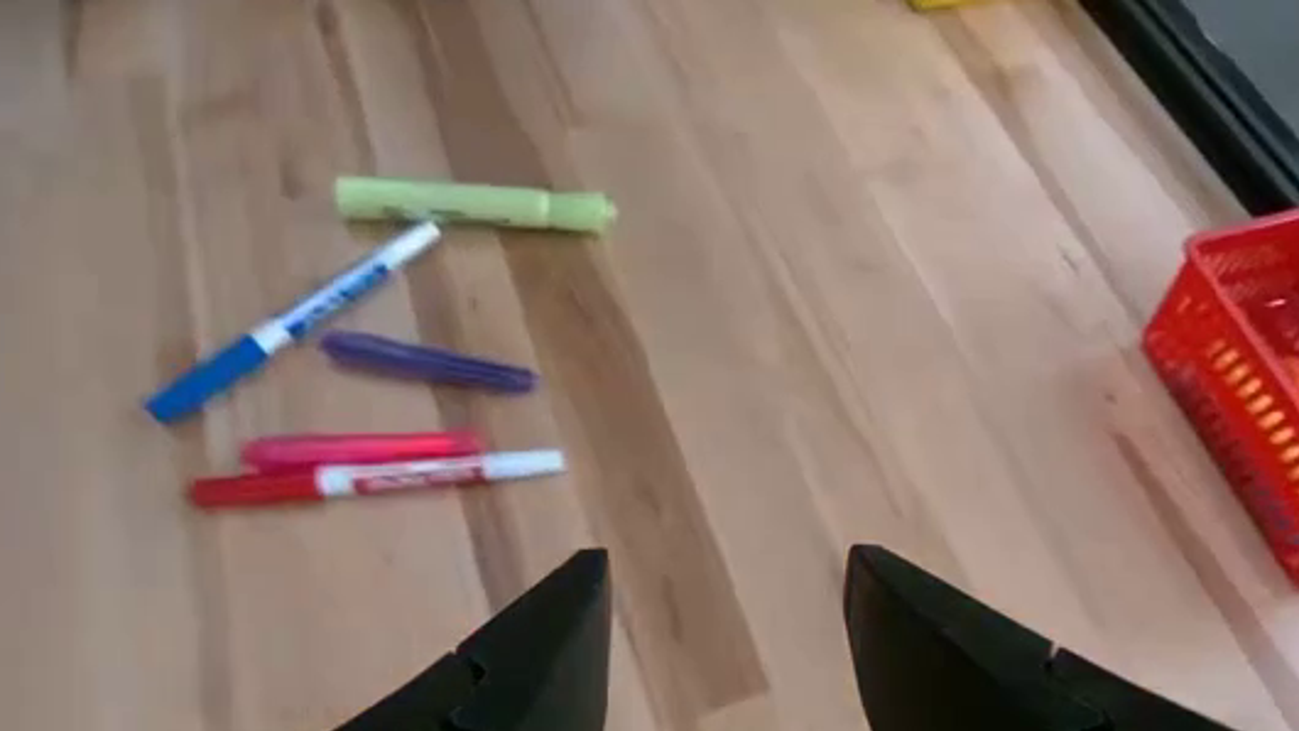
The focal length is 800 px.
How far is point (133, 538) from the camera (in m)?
0.290
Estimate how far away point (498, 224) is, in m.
0.359
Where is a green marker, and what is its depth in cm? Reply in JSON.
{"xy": [371, 197], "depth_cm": 35.0}
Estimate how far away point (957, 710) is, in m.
0.074
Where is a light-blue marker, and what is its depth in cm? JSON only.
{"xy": [219, 371], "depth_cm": 31.2}
